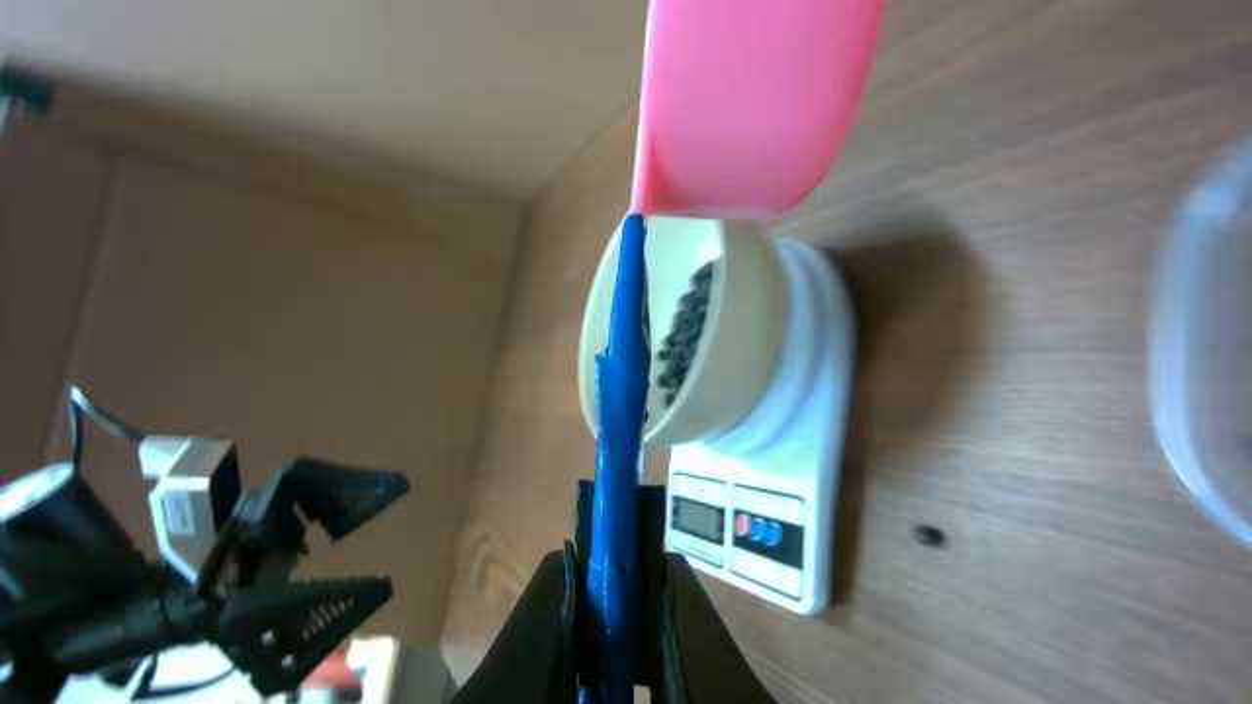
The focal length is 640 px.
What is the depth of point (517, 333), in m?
1.01
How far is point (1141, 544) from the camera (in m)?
0.22
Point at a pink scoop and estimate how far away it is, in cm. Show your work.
Position in the image: (754, 61)
Endpoints: (641, 101), (854, 112)
Apparent size = √((854 - 641)² + (112 - 101)²) = 213 px
Real size ≈ 4.0 cm
Depth = focal length × real size / apparent size = 640 × 4.0 / 213 = 12.0 cm
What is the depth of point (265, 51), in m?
0.78
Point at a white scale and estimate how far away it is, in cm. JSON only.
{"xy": [754, 480], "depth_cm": 38.0}
